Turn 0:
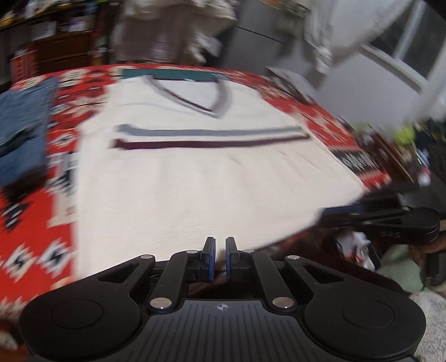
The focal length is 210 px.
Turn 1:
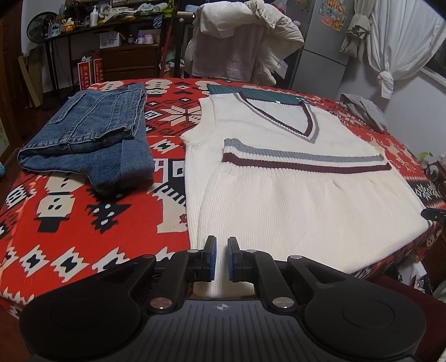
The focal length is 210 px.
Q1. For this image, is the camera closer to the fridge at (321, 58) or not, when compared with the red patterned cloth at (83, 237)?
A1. No.

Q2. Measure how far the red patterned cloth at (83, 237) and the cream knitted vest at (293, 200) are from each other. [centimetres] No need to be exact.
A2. 22

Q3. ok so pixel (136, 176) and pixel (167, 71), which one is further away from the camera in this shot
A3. pixel (167, 71)

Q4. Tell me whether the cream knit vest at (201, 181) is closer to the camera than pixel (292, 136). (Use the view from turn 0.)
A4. Yes.

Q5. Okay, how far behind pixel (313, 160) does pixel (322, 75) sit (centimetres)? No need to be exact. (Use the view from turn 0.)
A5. 100

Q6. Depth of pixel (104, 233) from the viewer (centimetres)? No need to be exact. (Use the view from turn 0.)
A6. 15

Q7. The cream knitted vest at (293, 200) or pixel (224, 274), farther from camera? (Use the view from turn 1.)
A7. cream knitted vest at (293, 200)

